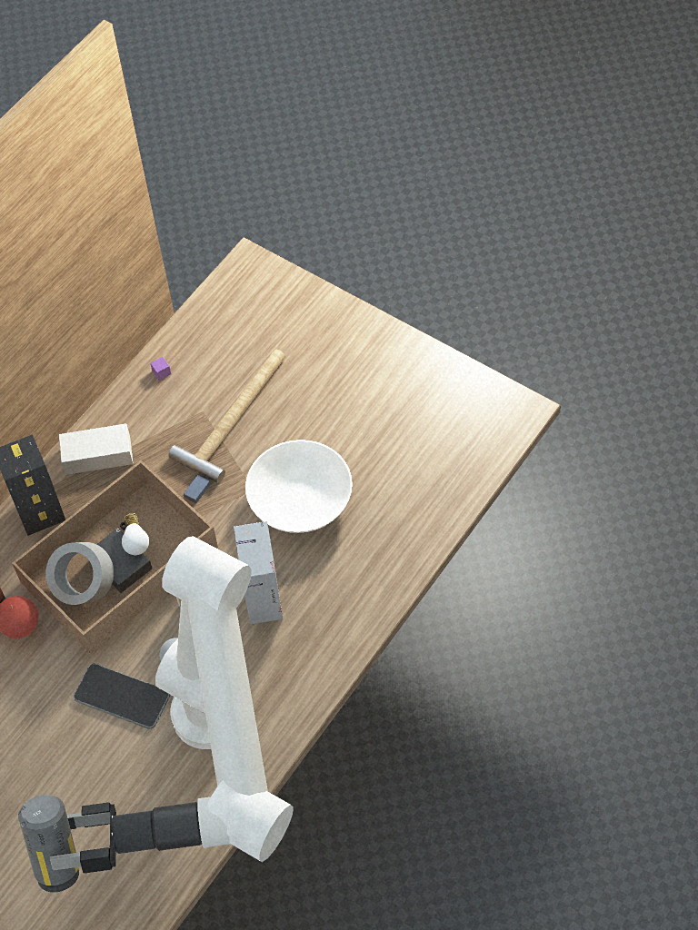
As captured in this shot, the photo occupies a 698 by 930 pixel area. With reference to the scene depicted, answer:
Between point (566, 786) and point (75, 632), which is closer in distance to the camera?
point (75, 632)

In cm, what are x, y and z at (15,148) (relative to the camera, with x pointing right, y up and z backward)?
(-61.0, 58.0, -308.0)

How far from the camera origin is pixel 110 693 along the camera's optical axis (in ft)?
9.521

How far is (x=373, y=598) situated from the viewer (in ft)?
9.800

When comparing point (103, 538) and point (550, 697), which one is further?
point (550, 697)

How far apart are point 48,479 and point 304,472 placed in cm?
47.2

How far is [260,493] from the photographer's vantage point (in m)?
3.086

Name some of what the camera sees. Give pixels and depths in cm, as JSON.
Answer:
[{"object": "box", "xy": [95, 449], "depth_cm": 312.1}, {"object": "bulb", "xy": [134, 536], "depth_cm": 297.7}]

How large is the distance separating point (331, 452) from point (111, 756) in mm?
680

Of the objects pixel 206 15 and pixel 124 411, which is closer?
pixel 124 411

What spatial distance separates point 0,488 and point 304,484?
2.780 ft

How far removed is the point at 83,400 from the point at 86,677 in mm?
988

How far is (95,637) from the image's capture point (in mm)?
2926

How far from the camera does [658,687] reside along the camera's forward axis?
3.547 metres

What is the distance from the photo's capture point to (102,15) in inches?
183.57

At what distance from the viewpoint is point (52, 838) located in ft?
8.018

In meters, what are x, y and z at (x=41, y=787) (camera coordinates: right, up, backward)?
(-0.517, -0.543, -2.826)

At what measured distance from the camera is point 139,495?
3.114 metres
